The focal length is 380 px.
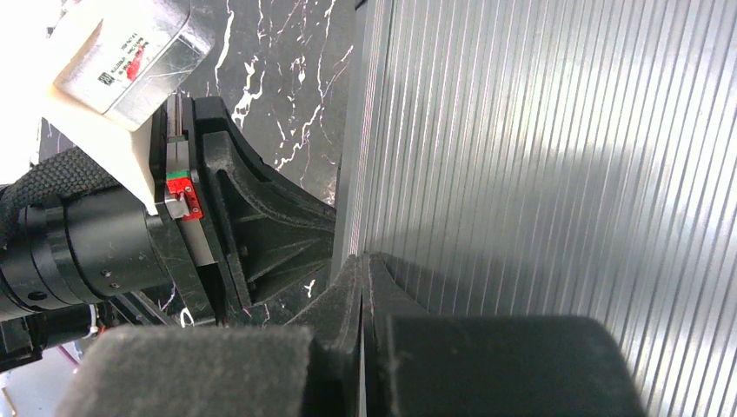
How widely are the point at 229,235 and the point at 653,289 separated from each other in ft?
0.510

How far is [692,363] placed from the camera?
109 mm

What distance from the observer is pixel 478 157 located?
0.131 meters

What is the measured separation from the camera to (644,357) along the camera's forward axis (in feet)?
0.376

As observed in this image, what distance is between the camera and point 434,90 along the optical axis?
0.449 feet

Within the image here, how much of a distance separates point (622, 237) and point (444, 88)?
0.247 ft

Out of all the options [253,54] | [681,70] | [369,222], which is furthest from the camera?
[253,54]

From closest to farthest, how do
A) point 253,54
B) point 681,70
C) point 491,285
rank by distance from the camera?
point 681,70 < point 491,285 < point 253,54

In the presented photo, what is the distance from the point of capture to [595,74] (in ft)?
0.371

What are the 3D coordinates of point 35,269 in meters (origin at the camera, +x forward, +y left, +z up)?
(0.146, 0.131, -0.022)

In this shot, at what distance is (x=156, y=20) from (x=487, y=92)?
102mm

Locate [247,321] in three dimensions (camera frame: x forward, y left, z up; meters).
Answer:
(0.341, 0.111, -0.099)

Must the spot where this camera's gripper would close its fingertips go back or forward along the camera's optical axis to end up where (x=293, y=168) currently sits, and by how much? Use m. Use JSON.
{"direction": "forward", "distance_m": 0.148}

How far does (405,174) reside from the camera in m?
0.145

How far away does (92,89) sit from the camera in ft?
0.345

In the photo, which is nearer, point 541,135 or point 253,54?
point 541,135

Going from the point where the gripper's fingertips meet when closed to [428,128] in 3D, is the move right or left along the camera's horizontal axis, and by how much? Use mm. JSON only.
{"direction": "right", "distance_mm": 24}

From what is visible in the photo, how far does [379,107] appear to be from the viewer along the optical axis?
14.7 centimetres

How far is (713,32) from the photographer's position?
9.9 cm

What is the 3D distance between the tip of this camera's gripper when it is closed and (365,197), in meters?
0.026

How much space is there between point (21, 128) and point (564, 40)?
737mm

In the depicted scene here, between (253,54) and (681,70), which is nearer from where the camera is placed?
(681,70)

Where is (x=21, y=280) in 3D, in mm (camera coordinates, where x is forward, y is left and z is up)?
(146, 136, -26)

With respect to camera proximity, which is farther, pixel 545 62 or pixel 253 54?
pixel 253 54

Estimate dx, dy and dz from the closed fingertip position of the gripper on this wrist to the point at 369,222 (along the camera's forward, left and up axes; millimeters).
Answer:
(5, -2, 15)

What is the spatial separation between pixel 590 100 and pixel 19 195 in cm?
21.0
